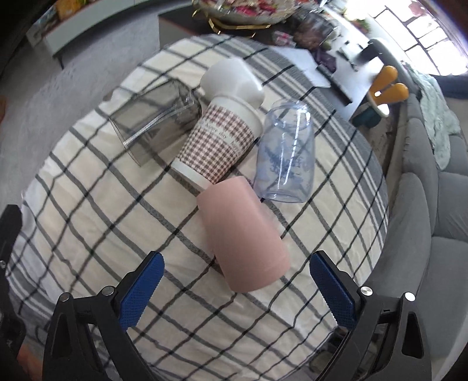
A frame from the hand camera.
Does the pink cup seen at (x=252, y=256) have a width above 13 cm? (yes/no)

no

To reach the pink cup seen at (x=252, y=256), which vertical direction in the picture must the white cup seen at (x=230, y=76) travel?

down

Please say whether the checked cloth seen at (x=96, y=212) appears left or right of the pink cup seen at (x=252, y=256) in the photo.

left

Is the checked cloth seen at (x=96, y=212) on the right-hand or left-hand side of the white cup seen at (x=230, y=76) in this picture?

left

